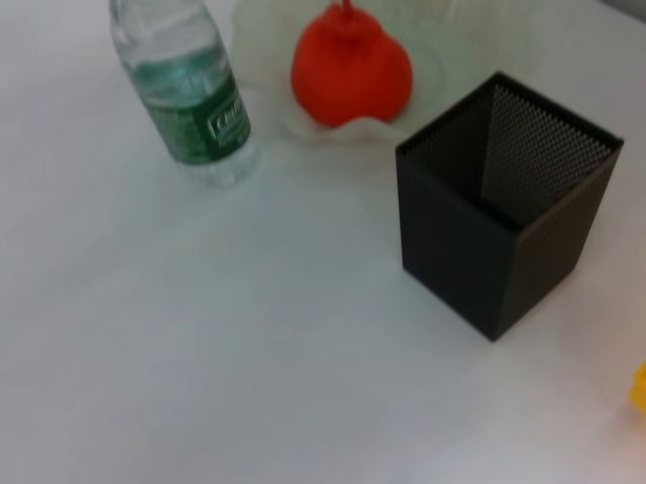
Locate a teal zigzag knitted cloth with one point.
not found
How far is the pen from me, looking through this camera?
no pen in view
